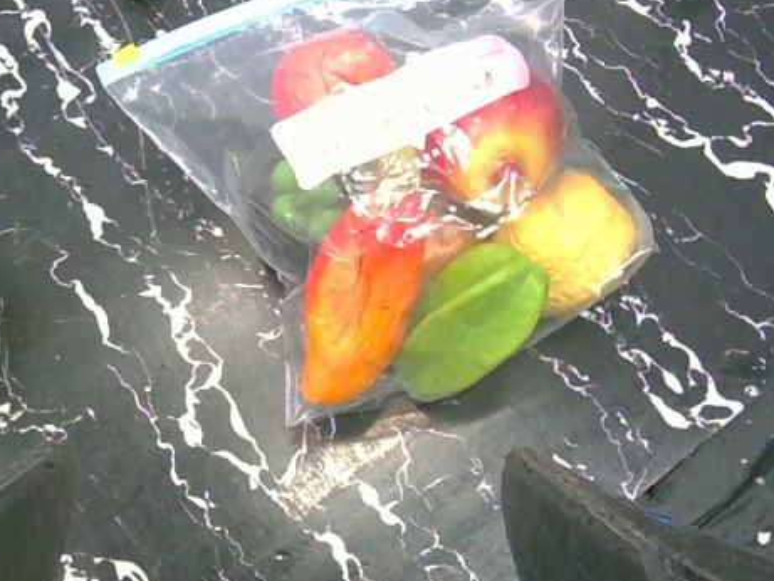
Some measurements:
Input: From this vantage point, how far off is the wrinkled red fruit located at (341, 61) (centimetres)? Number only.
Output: 37.5
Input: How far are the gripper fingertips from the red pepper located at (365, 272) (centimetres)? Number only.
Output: 21.2
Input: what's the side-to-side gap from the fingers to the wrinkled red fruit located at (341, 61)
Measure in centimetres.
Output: right by 2.6
